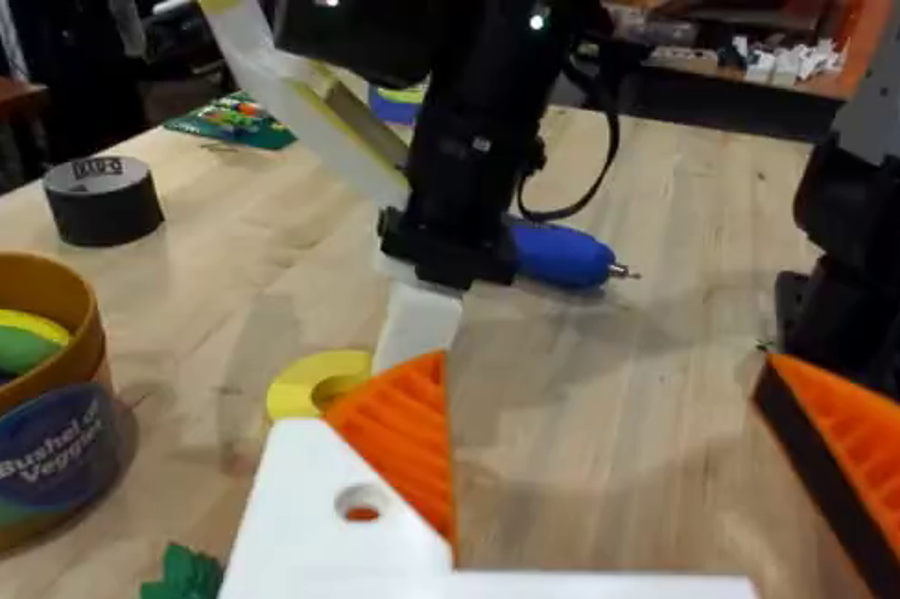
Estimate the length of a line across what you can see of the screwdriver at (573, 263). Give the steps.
True span ≈ 4.6 cm
Endpoints: (571, 289), (577, 230)
Apparent span = √((577 − 571)² + (289 − 230)²) = 59 px
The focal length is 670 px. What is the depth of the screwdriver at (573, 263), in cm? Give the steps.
Depth = focal length × true span / apparent span = 670 × 4.6 / 59 = 52.2 cm
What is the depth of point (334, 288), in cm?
53.2
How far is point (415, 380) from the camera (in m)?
0.180
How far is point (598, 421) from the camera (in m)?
0.419
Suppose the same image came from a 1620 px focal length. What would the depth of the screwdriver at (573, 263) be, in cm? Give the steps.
Depth = focal length × true span / apparent span = 1620 × 4.6 / 59 = 126.3 cm
